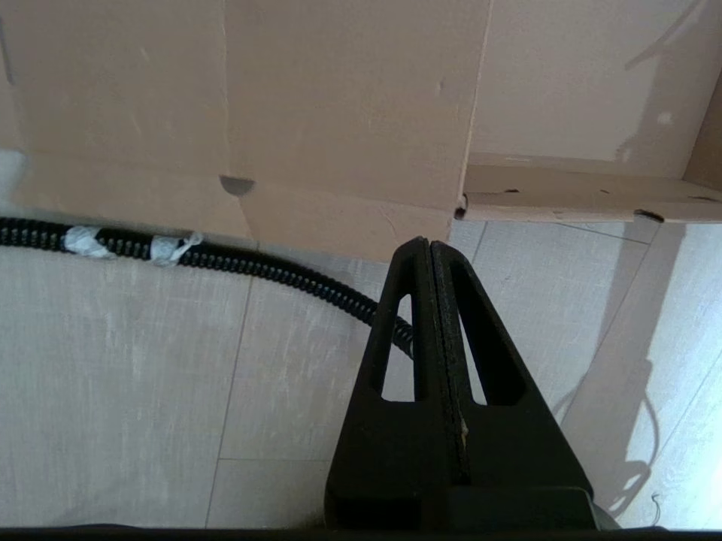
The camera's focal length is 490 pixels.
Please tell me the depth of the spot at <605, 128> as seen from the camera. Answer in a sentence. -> Relative to the camera, the spot at <605, 128> sits at a depth of 45.1 centimetres.
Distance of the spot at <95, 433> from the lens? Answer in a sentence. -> The spot at <95, 433> has a depth from the camera of 49.5 centimetres.
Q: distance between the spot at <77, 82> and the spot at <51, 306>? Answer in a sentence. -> The actual distance between the spot at <77, 82> and the spot at <51, 306> is close to 19.7 centimetres.
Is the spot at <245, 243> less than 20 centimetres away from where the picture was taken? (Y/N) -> N.
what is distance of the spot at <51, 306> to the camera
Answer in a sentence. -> The picture puts the spot at <51, 306> at a depth of 43.9 centimetres.
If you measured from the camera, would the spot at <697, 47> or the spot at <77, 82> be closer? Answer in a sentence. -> Of the two, the spot at <697, 47> and the spot at <77, 82>, the one nearest the camera is the spot at <77, 82>.
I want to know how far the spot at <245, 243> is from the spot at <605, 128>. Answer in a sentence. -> The distance from the spot at <245, 243> to the spot at <605, 128> is 35.2 centimetres.
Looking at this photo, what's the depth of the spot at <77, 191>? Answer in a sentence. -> The estimated depth of the spot at <77, 191> from the camera is 39.6 centimetres.
